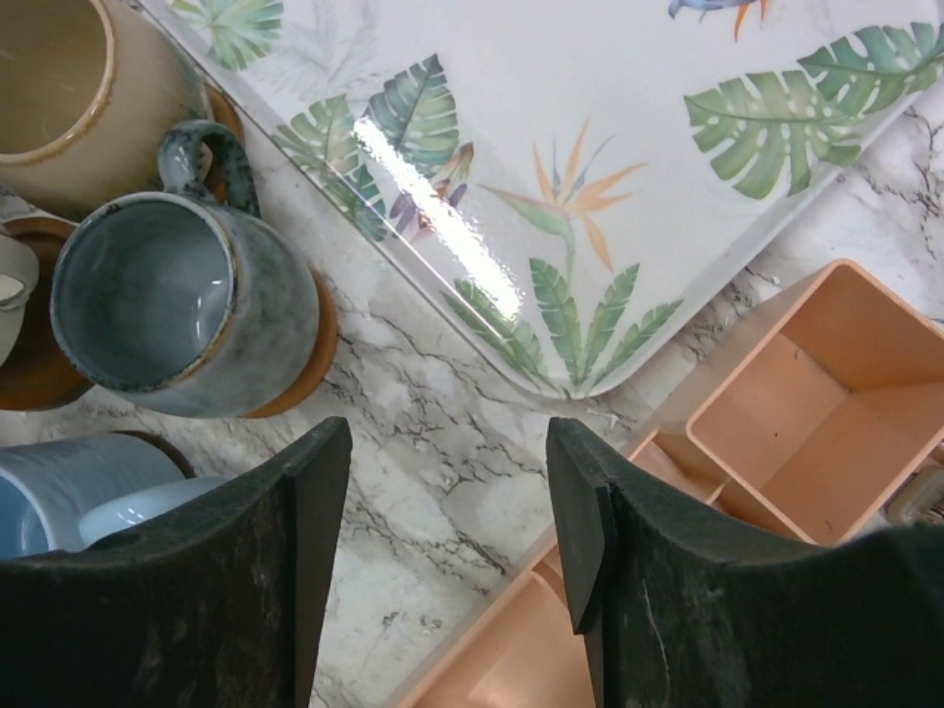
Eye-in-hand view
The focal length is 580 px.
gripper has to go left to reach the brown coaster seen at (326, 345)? yep
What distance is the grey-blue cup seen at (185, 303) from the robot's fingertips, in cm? 20.0 centimeters
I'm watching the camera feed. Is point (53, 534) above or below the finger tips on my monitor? below
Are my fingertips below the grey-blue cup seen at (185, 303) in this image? yep
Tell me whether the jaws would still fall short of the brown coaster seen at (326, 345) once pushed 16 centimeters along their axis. nope
